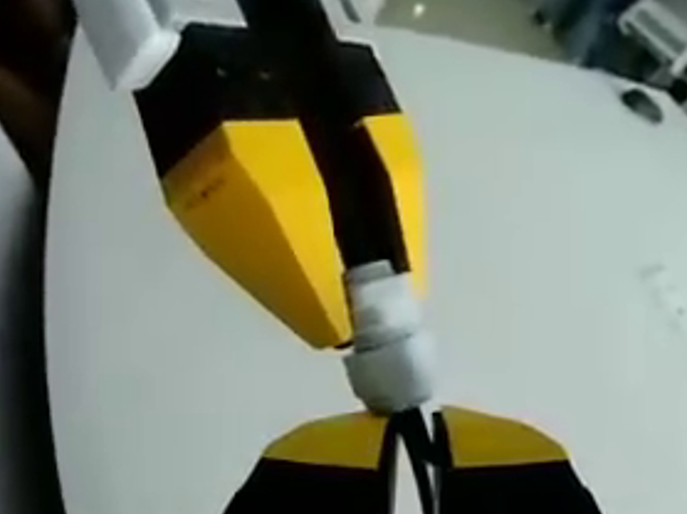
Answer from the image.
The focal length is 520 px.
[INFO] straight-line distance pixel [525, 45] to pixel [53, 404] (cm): 325
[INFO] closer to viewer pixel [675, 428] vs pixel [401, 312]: pixel [401, 312]
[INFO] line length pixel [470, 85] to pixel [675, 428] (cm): 50
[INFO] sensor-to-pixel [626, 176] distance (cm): 66
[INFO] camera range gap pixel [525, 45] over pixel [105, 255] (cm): 257
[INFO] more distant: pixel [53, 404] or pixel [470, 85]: pixel [470, 85]
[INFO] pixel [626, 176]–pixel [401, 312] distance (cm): 68
